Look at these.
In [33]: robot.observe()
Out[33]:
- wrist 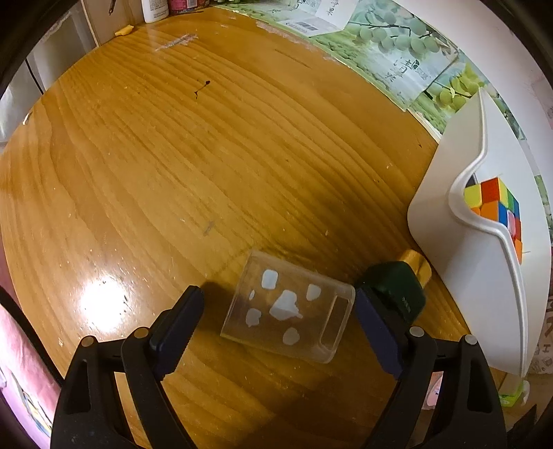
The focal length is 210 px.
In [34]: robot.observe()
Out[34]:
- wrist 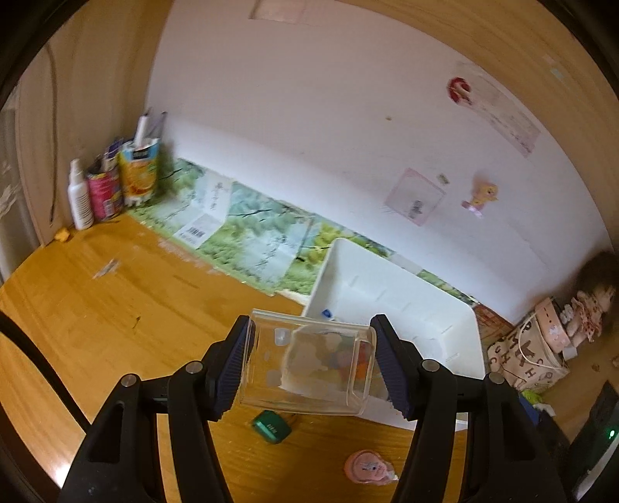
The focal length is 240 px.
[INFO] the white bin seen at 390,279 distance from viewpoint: 403 mm.
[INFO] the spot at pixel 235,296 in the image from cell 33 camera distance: 120 mm.
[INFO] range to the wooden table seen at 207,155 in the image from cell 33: 134 mm.
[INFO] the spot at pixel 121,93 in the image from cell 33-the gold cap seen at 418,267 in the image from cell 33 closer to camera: The gold cap seen at 418,267 in the image from cell 33.
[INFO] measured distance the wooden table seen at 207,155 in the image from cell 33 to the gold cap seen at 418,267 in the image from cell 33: 156 mm.
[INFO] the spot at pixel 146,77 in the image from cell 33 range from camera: 140 mm.
